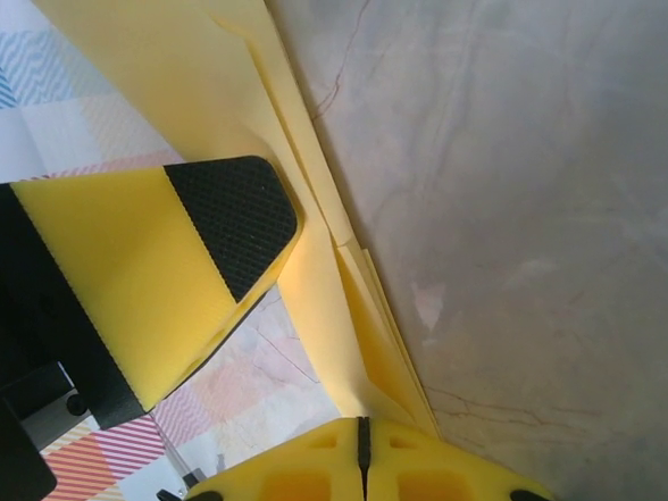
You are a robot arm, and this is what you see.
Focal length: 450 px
the yellow sheet at pixel (x=202, y=67) from gripper fingertips - 0.085 m
